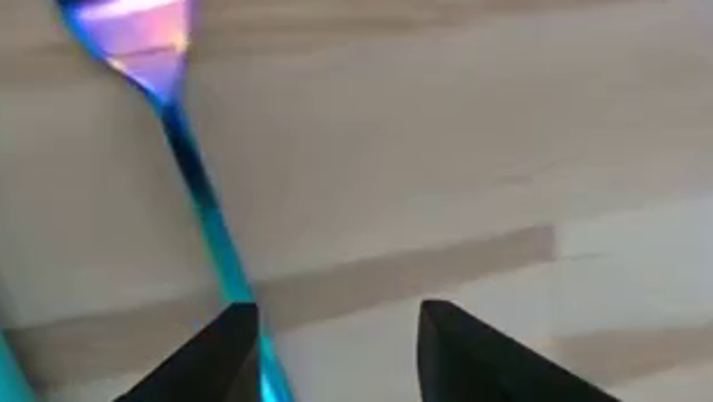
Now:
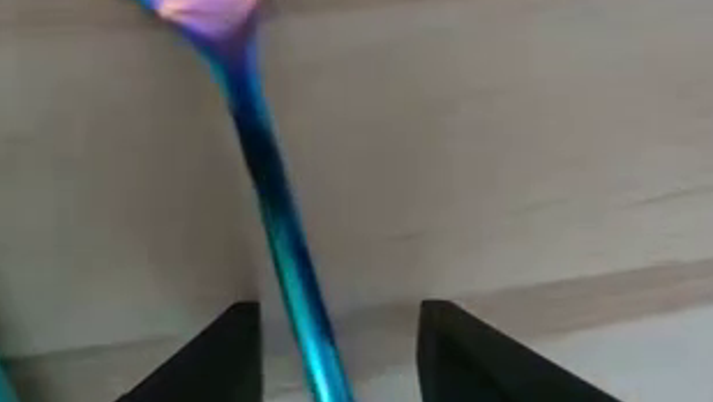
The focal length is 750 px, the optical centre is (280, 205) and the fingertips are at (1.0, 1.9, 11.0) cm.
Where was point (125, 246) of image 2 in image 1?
[94, 238]
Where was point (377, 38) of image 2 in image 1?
[270, 77]
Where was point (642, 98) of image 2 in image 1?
[470, 112]
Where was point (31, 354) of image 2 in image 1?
[27, 326]
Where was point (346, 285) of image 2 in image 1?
[261, 259]
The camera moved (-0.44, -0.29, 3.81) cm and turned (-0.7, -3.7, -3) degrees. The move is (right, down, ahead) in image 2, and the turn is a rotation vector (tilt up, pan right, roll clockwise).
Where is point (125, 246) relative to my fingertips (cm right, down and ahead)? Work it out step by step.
Same point in image 1: (94, 238)
Lens distortion: small
Without the rotation = (94, 238) rotated by (0.7, 3.7, 3) degrees = (144, 220)
Parallax in y = 220 - 246 = -26 px
Pixels from centre = 220 - 205 = 15 px
Depth = (focal length * move down - pixels from centre * move ahead) / parallax = (750 * (-0.29) - 15 * 3.81) / (-26) = (-217.5 - 57.15) / (-26) = -274.65 / (-26) = 10.6 cm
Right of the camera = (x - centre x) * depth / focal length = (125 - 280) * 10.6 / 750 = -2.2 cm
Down from the camera = (y - centre y) * depth / focal length = (246 - 205) * 10.6 / 750 = 0.6 cm
Offset = (right, down, depth) - fingertips = (-2.2, 0.6, 10.6) - (1.0, 1.9, 11.0) = (-3.2, -1.3, -0.4) cm
Would the fingertips close on that exact spot? maybe
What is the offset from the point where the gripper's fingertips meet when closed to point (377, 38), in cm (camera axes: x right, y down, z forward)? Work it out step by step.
Same point in image 1: (270, 77)
Lens distortion: small
Without the rotation = (270, 77) rotated by (0.7, 3.7, 3) degrees = (325, 68)
Parallax in x = 325 - 377 = -52 px
Pixels from centre = 325 - 280 = 45 px
Depth = (focal length * move right - pixels from centre * move ahead) / parallax = (750 * (-0.44) - 45 * 3.81) / (-52) = (-330 - 171.45) / (-52) = -501.45 / (-52) = 9.6 cm
Right of the camera = (x - centre x) * depth / focal length = (377 - 280) * 9.6 / 750 = 1.2 cm
Down from the camera = (y - centre y) * depth / focal length = (38 - 205) * 9.6 / 750 = -2.1 cm
Offset = (right, down, depth) - fingertips = (1.2, -2.1, 9.6) - (1.0, 1.9, 11.0) = (0.2, -4.0, -1.4) cm
Would the fingertips close on that exact spot? no
